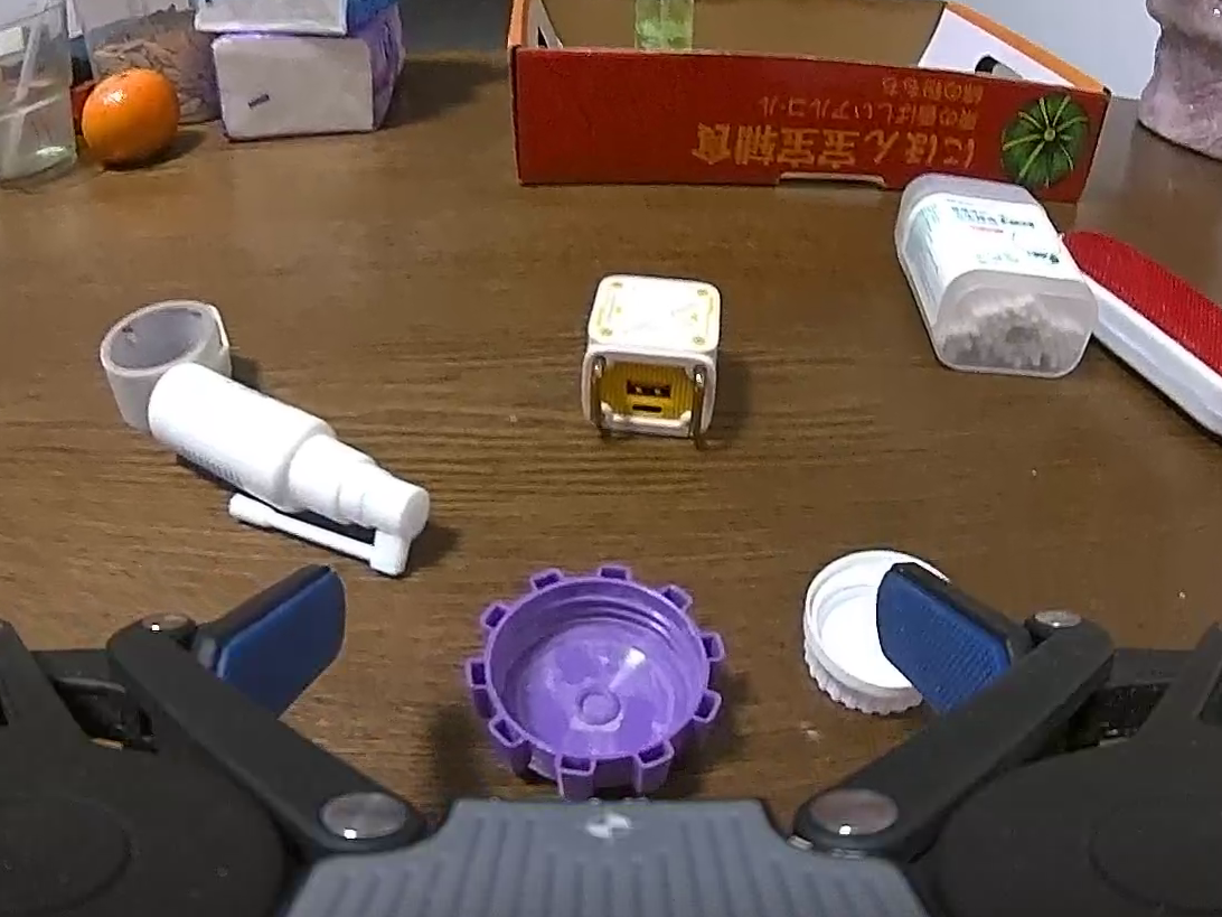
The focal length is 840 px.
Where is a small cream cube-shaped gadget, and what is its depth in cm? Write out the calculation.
Position in the image: (650, 333)
Edges: (644, 434), (659, 278)
Apparent size = √((659 − 644)² + (434 − 278)²) = 157 px
Actual size ≈ 5.1 cm
Distance = focal length × actual size / apparent size = 840 × 5.1 / 157 = 27.3 cm
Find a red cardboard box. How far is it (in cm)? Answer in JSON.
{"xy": [799, 81], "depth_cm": 38.5}
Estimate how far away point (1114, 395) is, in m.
0.287
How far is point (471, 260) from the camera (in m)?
0.352
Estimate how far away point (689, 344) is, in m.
0.247
